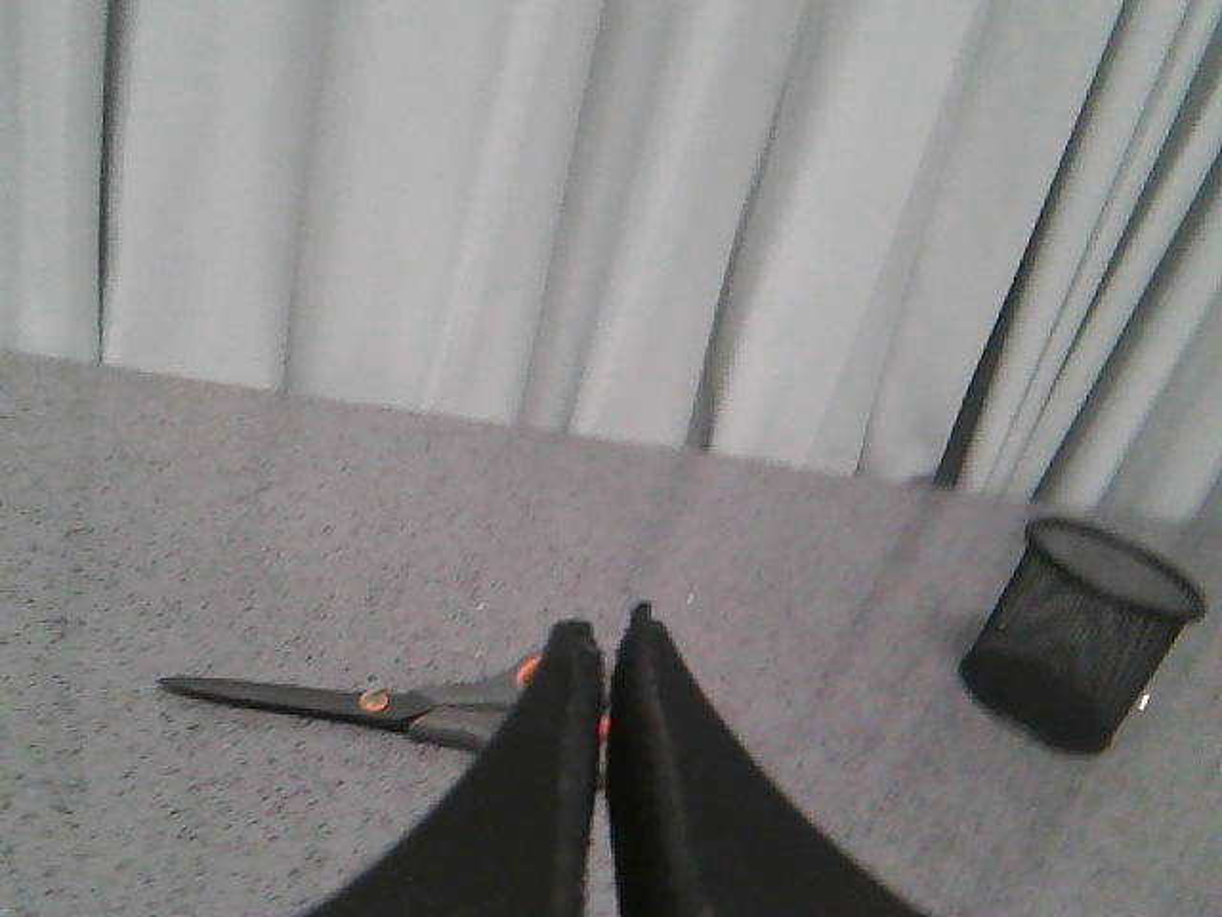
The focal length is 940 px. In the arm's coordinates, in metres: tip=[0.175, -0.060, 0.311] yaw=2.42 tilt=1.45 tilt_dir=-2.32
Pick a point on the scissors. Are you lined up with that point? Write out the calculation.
Scissors: at (365, 702)
Spot straight below the gripper: below the image
Gap right in the image ≈ -0.037 m
Gap up in the image ≈ 0.195 m
Image right, in the arm's axes = (cos(yaw), sin(yaw)) = (cos(2.42), sin(2.42)) = (-0.751, 0.661)
Image up, in the arm's axes = (-sin(yaw), cos(yaw)) = (-0.661, -0.751)
Move = gap right × image right + gap up × image up = -0.037 × (-0.751, 0.661) + 0.195 × (-0.661, -0.751) = (-0.101, -0.171) m
New position = tip + move = (0.175, -0.060) + (-0.101, -0.171) = (0.074, -0.231) m
Distance to move = √((-0.101)² + (-0.171)²) = 0.199 m
Lined up (within 0.02 m)? 0.199 ≥ 0.02, so no
